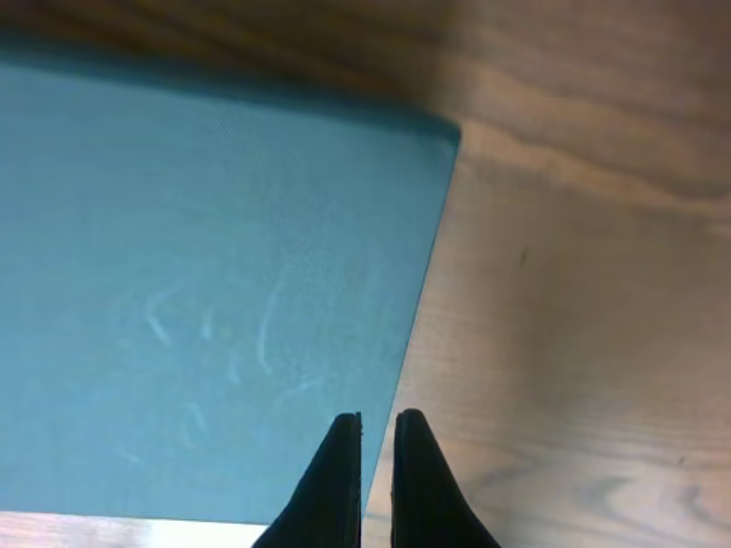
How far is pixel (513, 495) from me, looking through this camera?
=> approximately 34.7 cm
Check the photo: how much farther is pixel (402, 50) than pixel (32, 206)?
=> approximately 7.0 cm
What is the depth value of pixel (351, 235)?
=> approximately 16.8 cm
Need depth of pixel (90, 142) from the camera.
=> approximately 14.6 cm
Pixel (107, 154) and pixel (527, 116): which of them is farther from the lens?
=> pixel (527, 116)
